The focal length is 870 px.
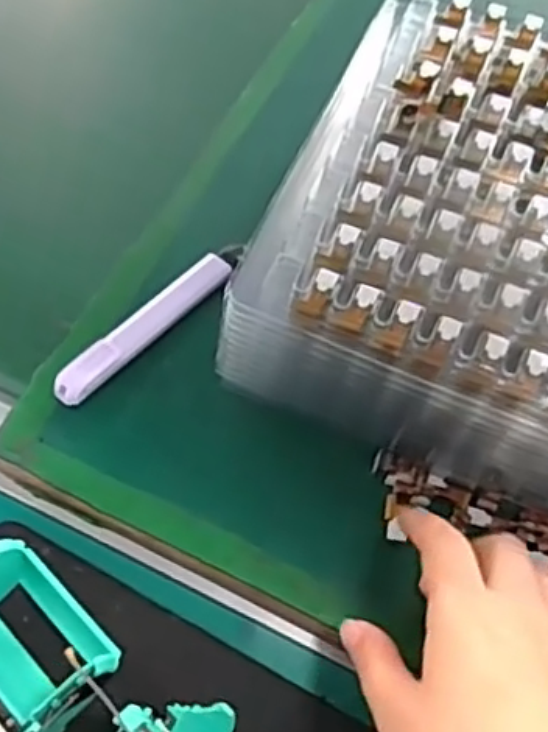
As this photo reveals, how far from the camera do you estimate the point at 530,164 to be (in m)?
0.425

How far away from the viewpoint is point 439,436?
0.402 metres

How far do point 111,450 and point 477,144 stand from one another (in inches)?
8.68

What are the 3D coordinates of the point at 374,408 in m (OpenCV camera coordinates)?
(0.045, 0.021, 0.414)

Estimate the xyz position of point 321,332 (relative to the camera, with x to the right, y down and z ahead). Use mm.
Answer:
(18, -13, 374)

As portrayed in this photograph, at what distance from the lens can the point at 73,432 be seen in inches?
15.65

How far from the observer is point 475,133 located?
16.99 inches

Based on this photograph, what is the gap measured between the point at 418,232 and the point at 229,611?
0.185 metres

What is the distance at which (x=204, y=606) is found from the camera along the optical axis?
0.374m

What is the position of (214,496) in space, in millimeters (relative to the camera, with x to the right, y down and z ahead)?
(-28, 60, 395)

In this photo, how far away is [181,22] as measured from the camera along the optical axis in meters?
0.770

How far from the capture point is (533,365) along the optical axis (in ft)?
1.194

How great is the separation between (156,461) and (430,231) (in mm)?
159

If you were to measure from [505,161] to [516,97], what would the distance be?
1.63 inches

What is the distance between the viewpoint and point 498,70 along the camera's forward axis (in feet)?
1.493

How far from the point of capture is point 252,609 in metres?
0.375

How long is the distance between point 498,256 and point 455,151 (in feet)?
0.208
